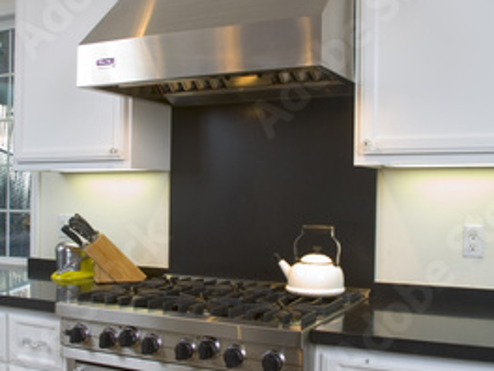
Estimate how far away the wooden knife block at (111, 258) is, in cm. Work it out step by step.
Edge pixels: (96, 237), (142, 281)
Physical size ~ 25.3 cm
Size in the image = sqrt((142 - 96)**2 + (281 - 237)**2) = 64 px
Focal length ~ 630 px
Depth = focal length * physical size / size in the image = 630 * 25.3 / 64 = 249.0 cm
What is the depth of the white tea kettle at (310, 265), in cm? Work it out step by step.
Edge pixels: (310, 224), (310, 296)
Physical size ~ 24.1 cm
Size in the image = 296 - 224 = 72 px
Depth = focal length * physical size / size in the image = 630 * 24.1 / 72 = 210.9 cm
